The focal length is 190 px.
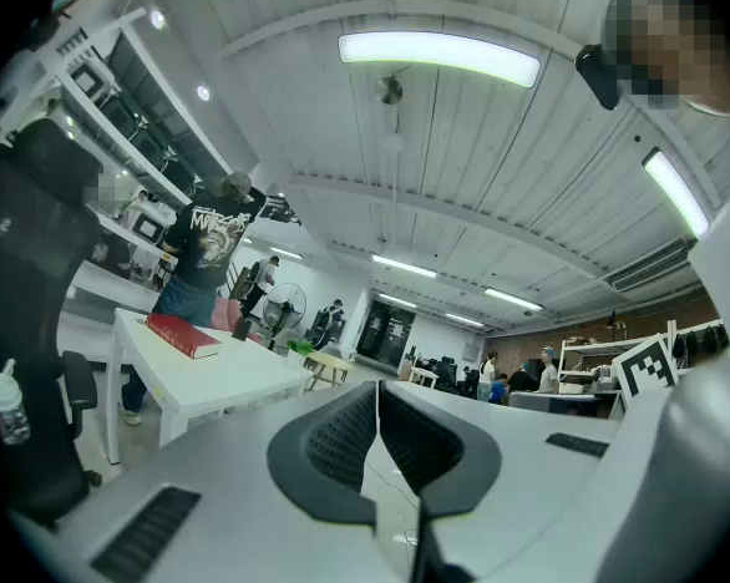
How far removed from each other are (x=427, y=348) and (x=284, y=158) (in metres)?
5.794

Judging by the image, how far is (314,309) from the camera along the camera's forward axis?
5.230 m

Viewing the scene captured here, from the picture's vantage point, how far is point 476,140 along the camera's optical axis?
132.3cm

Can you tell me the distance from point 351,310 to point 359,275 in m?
0.991

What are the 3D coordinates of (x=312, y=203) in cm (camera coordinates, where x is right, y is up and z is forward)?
(-103.6, 168.6, 340.6)

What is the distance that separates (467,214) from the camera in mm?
2155

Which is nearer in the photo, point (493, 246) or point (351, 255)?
point (493, 246)

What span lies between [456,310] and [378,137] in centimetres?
512.3

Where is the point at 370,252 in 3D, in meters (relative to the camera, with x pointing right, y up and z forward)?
(0.133, 0.967, 4.581)

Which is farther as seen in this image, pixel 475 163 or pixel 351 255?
pixel 351 255

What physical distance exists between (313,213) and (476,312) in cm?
541.9

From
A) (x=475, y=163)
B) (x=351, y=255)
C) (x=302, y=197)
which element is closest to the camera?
(x=475, y=163)

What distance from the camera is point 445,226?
2.672 metres

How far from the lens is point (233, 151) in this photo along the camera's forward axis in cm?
212.4

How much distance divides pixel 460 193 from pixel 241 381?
267.2cm

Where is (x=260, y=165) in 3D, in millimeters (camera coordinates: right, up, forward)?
(-1520, 1797, 2246)

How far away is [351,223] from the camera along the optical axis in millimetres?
3635

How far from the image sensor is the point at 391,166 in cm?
204.2

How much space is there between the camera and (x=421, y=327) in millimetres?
5668

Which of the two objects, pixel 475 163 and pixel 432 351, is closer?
pixel 475 163

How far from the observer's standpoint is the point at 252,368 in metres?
0.778

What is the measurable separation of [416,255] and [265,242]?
15.491ft

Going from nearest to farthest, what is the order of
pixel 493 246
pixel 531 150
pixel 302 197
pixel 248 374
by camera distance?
1. pixel 248 374
2. pixel 531 150
3. pixel 493 246
4. pixel 302 197
